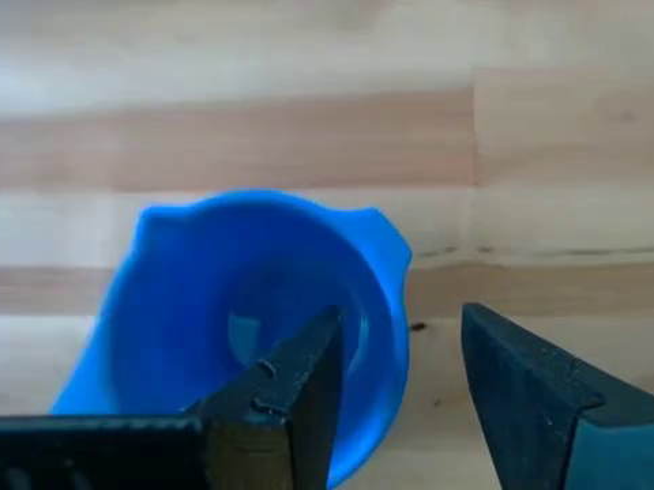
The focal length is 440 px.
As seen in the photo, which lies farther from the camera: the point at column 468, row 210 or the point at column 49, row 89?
the point at column 49, row 89
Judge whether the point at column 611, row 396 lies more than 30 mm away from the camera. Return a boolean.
true
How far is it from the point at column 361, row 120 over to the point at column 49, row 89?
120 mm
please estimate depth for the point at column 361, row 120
157 mm
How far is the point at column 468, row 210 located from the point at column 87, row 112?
145 mm
